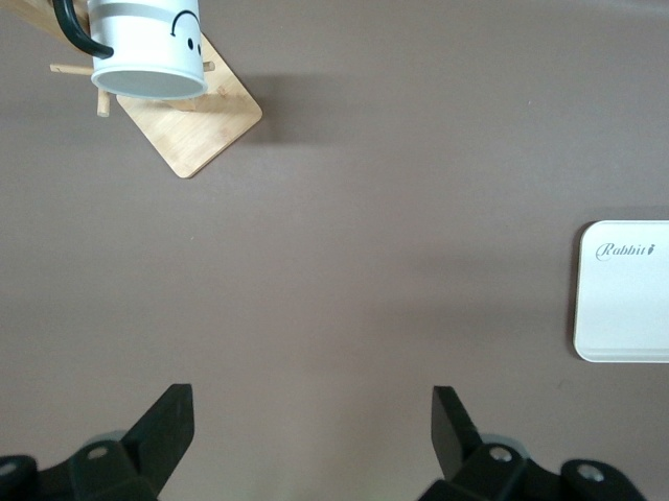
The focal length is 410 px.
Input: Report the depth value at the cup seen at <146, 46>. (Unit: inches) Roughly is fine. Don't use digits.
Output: twelve inches
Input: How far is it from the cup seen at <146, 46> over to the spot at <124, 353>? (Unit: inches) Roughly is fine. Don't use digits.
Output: twenty inches
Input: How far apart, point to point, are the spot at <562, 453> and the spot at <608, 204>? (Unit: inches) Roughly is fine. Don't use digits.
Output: sixteen inches
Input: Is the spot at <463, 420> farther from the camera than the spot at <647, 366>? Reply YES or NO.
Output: NO
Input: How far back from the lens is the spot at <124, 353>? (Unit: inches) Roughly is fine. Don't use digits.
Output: twenty-six inches
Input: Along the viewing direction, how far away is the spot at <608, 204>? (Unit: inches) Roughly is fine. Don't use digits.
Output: twenty-four inches
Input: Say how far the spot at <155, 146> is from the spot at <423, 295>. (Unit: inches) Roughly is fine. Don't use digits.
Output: eighteen inches
